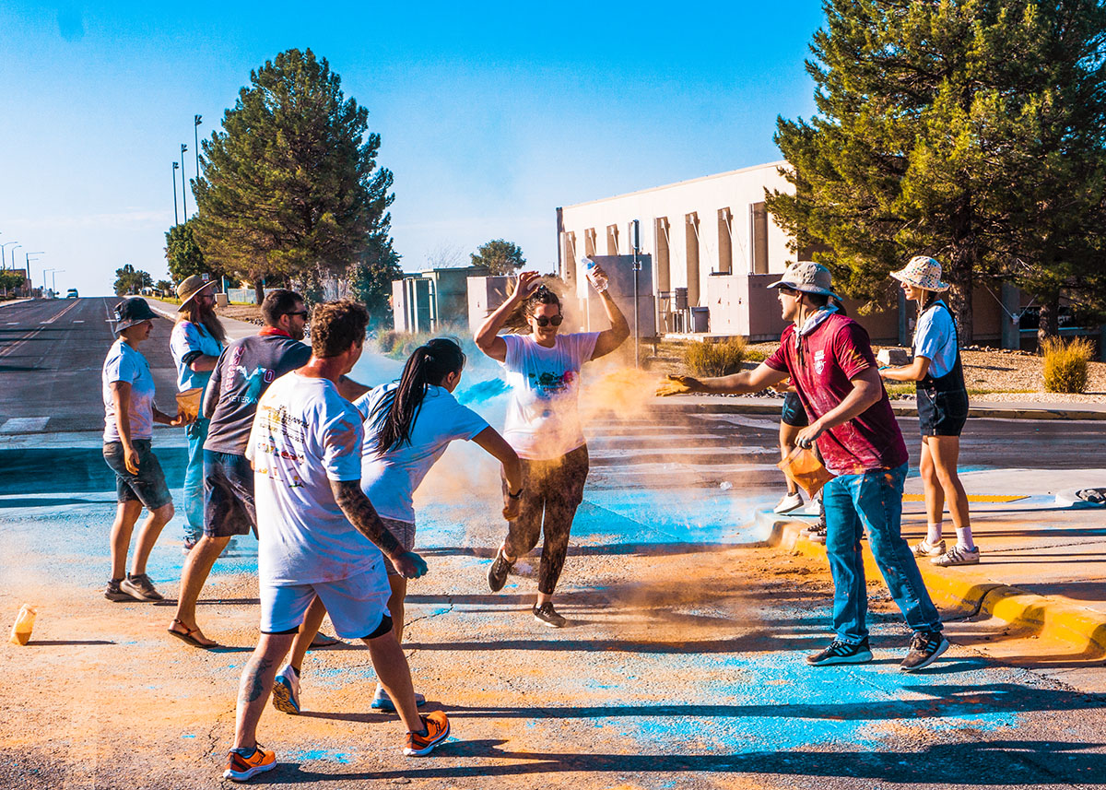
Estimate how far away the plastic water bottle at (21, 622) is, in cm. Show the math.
Endpoints: (30, 605), (17, 644)
Actual size ≈ 21.2 cm
Size in the image = √((30 - 17)² + (644 - 605)²) = 41 px
Focal length ≈ 1030 px
Depth = focal length × actual size / size in the image = 1030 × 21.2 / 41 = 532.6 cm
